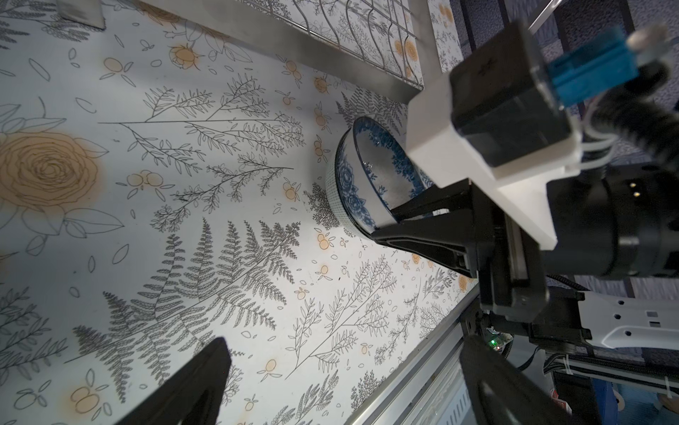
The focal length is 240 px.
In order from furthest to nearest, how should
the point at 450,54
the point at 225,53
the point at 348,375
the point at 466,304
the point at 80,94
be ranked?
the point at 450,54
the point at 466,304
the point at 348,375
the point at 225,53
the point at 80,94

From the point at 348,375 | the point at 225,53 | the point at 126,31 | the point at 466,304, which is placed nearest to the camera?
the point at 126,31

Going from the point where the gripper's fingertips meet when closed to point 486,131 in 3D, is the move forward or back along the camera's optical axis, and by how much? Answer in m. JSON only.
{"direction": "back", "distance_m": 0.019}

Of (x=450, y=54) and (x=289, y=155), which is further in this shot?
(x=450, y=54)

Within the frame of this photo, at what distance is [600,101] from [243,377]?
0.808 ft

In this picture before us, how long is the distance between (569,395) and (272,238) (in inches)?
36.67

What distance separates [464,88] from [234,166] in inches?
7.21

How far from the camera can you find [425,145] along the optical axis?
8.5cm

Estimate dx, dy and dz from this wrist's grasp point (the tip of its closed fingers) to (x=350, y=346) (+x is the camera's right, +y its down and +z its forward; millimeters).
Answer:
(8, 82, 155)

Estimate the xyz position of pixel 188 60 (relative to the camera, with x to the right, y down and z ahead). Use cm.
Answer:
(-12.6, -11.6, 19.5)

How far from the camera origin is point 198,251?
0.177m

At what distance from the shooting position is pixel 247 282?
196mm

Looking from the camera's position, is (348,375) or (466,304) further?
(466,304)

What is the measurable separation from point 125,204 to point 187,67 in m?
0.113

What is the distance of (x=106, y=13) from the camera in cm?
16.6

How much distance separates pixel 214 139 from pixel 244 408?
0.199 meters

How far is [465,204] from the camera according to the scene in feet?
0.510

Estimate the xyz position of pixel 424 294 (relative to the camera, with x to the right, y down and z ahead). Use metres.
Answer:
(0.119, 0.114, 0.349)

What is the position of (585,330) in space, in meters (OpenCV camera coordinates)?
(0.341, 0.157, 0.335)

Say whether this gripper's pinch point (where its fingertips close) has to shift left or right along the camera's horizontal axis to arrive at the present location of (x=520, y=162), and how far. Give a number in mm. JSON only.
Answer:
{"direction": "right", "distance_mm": 62}

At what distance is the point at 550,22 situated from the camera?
56.8 centimetres

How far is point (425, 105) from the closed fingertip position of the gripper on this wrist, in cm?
9.4

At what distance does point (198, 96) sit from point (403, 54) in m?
0.368

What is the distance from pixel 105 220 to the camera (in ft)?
0.487

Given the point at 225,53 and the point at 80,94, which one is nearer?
the point at 80,94

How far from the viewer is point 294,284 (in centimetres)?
22.2

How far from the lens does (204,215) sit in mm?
184
